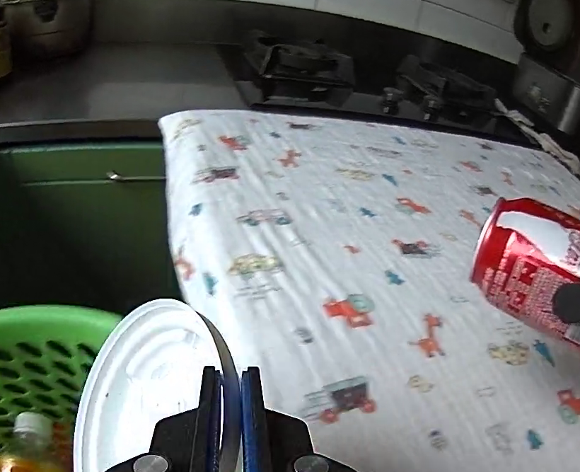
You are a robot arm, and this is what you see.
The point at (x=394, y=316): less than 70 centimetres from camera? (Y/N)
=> Y
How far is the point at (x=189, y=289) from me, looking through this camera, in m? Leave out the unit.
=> 0.391
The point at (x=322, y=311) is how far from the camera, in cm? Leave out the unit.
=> 33.4
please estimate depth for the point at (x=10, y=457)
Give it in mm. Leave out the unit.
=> 233
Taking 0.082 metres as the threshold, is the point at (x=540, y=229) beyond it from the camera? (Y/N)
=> Y
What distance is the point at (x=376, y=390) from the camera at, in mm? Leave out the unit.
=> 285
